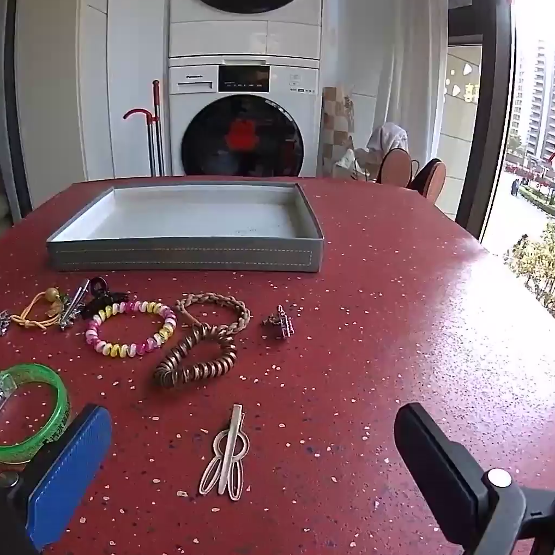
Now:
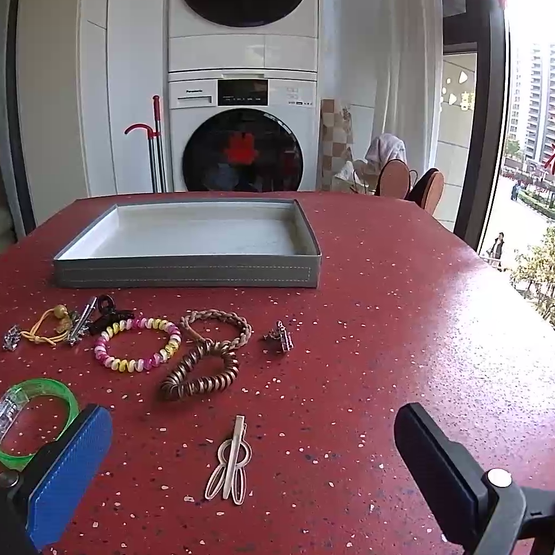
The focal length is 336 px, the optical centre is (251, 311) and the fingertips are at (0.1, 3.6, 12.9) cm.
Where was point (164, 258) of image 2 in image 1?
[161, 240]
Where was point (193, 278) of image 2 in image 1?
[190, 261]
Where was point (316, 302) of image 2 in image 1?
[318, 288]
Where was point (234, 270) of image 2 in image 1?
[233, 253]
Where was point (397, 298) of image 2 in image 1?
[401, 286]
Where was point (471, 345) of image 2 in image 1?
[477, 336]
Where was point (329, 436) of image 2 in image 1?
[332, 427]
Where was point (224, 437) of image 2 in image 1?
[220, 427]
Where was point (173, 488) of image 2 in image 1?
[166, 482]
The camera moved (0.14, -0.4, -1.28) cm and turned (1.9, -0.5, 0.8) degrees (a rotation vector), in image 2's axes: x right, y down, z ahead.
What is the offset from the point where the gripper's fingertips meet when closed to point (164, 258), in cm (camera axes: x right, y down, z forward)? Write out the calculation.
In image 1: (161, 240)
Lens distortion: small
Corrected for the turn = (161, 240) rotated by (-1.9, 0.5, -0.8) degrees = (164, 253)
Disparity in y = 253 - 258 = -5 px, too small to triangulate
Depth by eye ~ 32.2 cm
Right of the camera ~ -8.5 cm
Down from the camera ~ -5.2 cm
Offset = (right, down, depth) - fingertips = (-8.5, -5.2, 32.2) - (0.1, 3.6, 12.9) = (-8.6, -8.8, 19.3) cm
Between the fingers? no
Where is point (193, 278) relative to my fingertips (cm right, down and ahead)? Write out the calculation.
In image 1: (190, 261)
Lens distortion: small
Corrected for the turn = (190, 261) rotated by (-1.9, 0.5, -0.8) degrees = (193, 273)
Disparity in y = 273 - 278 = -5 px, too small to triangulate
Depth by eye ~ 33.7 cm
Right of the camera = (x - centre x) * depth / focal length = (193 - 251) * 33.7 / 336 = -5.8 cm
Down from the camera = (y - centre y) * depth / focal length = (278 - 311) * 33.7 / 336 = -3.3 cm
Offset = (right, down, depth) - fingertips = (-5.8, -3.3, 33.7) - (0.1, 3.6, 12.9) = (-5.9, -6.9, 20.8) cm
Between the fingers? no
